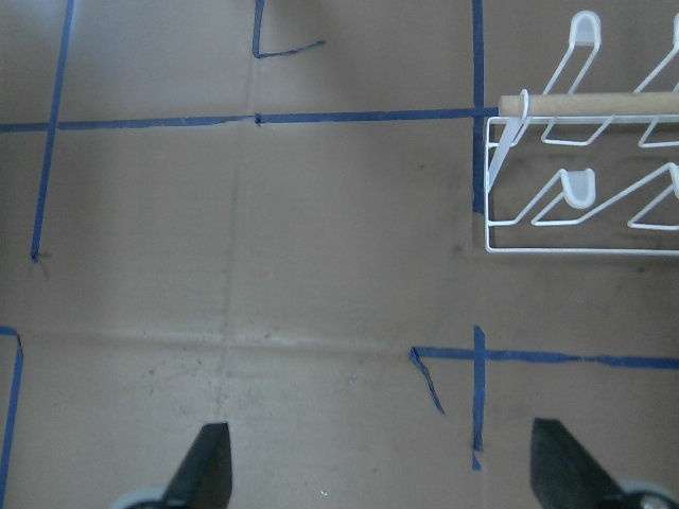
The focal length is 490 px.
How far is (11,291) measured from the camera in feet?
1.83

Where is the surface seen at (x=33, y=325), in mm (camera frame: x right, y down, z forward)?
(-342, 78, 546)

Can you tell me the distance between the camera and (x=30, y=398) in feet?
1.75

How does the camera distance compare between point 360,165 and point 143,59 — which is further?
point 143,59

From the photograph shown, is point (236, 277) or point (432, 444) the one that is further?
point (236, 277)

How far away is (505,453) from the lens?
445 mm

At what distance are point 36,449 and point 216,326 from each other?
0.24 meters

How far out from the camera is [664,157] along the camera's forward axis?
463mm

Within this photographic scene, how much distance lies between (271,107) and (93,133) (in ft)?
0.70

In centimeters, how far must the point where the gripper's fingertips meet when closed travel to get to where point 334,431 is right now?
33.3

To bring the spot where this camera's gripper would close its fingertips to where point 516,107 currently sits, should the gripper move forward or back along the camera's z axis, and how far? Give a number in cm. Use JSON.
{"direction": "forward", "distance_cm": 15.3}

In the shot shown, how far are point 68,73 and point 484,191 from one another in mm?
508

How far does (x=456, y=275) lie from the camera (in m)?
0.48

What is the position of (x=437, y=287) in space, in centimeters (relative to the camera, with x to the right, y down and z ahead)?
(9.3, 3.2, 48.0)

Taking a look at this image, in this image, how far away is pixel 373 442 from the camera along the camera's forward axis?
466 mm

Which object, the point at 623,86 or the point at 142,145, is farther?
the point at 142,145

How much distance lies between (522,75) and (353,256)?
251 millimetres

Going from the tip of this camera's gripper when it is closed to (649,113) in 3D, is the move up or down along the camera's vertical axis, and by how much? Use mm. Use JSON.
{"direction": "up", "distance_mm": 146}

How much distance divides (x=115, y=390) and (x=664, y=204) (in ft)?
1.88

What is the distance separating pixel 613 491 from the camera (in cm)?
11.1

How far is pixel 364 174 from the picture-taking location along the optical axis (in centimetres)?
51.1

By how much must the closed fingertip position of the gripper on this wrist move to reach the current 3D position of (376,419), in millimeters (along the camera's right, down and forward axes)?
(21, 99, 309)

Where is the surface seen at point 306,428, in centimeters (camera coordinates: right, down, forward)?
(-3.5, 16.9, 47.9)

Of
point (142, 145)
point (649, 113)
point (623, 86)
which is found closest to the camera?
point (649, 113)

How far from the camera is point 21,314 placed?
55.1cm

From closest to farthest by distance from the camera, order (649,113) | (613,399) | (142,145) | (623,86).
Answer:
(649,113) < (613,399) < (623,86) < (142,145)

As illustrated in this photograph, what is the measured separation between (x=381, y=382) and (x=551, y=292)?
0.18m
